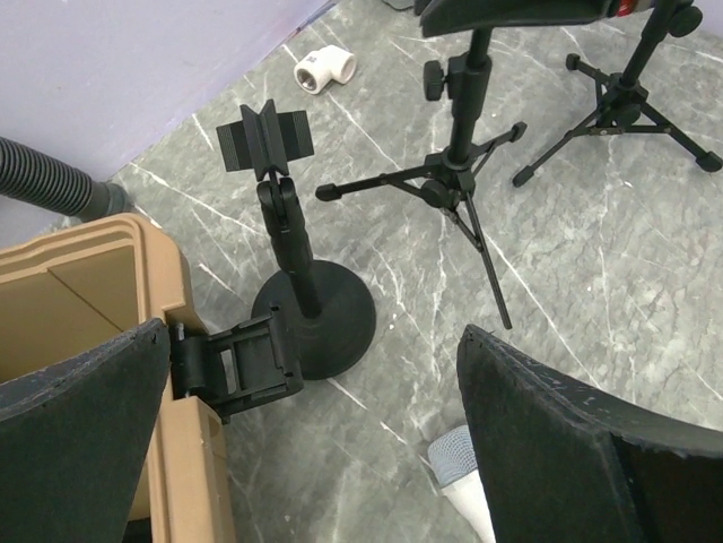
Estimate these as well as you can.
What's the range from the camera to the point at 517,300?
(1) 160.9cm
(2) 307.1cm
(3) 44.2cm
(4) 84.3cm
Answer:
(3) 44.2cm
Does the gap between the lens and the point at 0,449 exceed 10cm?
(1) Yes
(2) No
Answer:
(2) No
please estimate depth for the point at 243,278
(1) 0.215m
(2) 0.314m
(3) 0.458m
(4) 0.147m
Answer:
(3) 0.458m
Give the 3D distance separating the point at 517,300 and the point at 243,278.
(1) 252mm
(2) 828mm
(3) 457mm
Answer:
(1) 252mm
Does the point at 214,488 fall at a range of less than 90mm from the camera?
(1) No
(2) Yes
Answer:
(1) No
